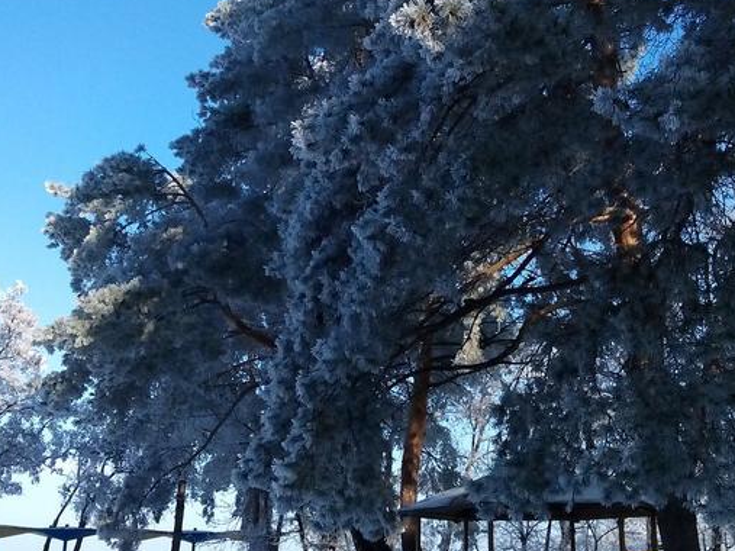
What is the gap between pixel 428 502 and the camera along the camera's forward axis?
49.1 ft

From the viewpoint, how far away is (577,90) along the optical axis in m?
11.1

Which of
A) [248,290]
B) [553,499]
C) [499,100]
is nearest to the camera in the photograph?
[499,100]

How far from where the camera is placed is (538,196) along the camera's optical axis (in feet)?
38.4

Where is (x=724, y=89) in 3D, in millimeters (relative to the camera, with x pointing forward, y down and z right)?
(8379, -1660, 3179)

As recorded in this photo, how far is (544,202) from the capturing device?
11785mm

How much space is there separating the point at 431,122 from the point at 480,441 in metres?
21.1

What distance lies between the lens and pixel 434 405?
2016cm

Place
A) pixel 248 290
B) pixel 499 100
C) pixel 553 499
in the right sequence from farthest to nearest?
pixel 248 290 → pixel 553 499 → pixel 499 100

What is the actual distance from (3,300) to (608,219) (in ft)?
94.5

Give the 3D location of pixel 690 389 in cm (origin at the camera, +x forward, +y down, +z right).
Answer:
(971, 119, 337)

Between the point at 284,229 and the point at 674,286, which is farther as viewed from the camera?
the point at 284,229

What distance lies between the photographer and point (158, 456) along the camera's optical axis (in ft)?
77.9

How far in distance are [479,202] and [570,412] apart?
8.70 ft

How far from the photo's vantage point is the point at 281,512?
10.4 meters

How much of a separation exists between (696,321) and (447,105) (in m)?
3.58

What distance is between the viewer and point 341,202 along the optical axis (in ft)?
37.1

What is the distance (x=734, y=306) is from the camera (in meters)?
9.62

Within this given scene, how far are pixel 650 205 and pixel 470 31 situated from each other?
2.79m

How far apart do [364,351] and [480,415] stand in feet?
68.2

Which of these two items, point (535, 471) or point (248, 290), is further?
point (248, 290)

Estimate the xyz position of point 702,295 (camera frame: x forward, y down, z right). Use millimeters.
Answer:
(10660, 223, 3821)

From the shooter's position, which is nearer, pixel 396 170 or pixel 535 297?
pixel 396 170
